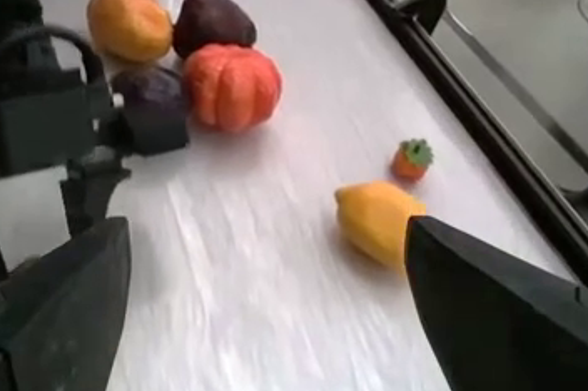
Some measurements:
Query: How far apart are the jaw tips and the orange-red fruit at pixel (233, 77), in inches? Just the number.
Result: 13.1
